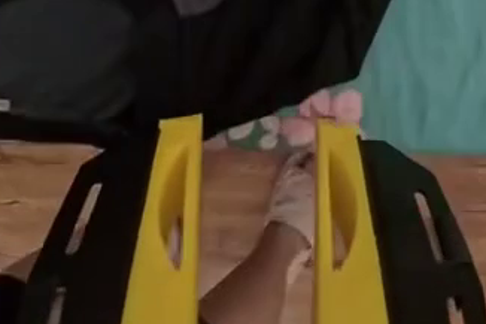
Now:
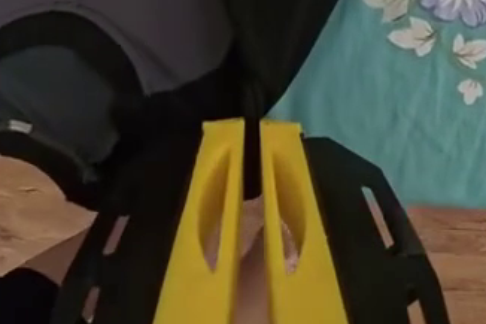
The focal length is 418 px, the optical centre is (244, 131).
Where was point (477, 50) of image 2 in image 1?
out of view
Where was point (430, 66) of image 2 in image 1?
out of view
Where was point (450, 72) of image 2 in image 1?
out of view
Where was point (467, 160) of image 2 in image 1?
out of view
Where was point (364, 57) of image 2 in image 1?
out of view
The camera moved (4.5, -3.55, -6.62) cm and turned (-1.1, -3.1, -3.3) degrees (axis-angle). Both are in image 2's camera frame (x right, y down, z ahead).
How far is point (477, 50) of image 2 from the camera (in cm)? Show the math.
In image 1: out of view, so can't triangulate
Depth ≈ 25.0 cm
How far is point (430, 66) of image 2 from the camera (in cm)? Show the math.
In image 1: out of view, so can't triangulate
Depth ≈ 26.0 cm
